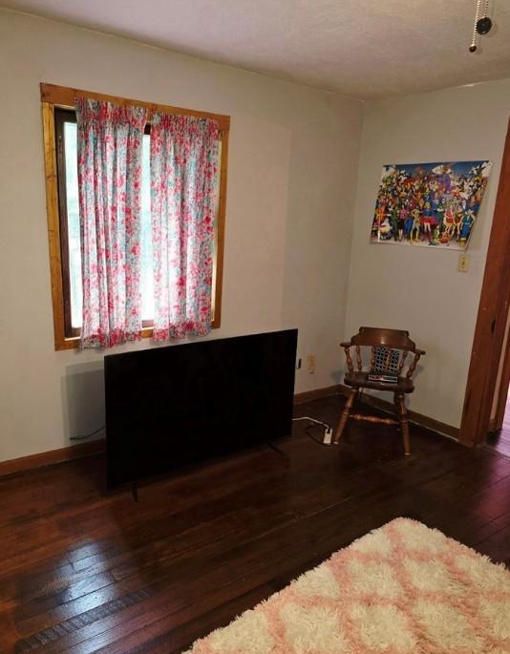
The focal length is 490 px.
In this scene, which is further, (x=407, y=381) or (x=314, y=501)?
(x=407, y=381)

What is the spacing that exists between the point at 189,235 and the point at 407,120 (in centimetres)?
190

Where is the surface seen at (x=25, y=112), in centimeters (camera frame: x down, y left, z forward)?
(-110, 118, 254)

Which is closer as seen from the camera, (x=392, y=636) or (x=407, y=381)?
(x=392, y=636)

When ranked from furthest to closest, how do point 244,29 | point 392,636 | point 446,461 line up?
point 446,461, point 244,29, point 392,636

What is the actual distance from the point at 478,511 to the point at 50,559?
2.23 metres

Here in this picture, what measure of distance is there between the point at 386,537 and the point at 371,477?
607 mm

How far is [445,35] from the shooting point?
2420mm

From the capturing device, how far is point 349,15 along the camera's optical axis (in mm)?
2218

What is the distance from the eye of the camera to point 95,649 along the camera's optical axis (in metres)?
1.77

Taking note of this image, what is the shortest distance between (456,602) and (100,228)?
254cm

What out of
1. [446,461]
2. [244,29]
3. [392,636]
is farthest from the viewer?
[446,461]

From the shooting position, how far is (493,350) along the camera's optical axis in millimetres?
3394

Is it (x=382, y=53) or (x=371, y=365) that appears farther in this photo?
(x=371, y=365)

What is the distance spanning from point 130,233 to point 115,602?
1.92 metres

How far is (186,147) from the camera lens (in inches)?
119

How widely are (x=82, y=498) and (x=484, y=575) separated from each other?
2037 millimetres

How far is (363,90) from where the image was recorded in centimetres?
358

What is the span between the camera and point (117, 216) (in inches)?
113

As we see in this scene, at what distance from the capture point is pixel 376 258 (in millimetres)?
4028

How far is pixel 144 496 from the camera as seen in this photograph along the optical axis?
106 inches

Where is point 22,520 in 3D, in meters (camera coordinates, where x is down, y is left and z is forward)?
(0.97, 1.16, 2.45)

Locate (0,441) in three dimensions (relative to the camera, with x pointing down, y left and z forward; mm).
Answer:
(651, 1446, 2786)
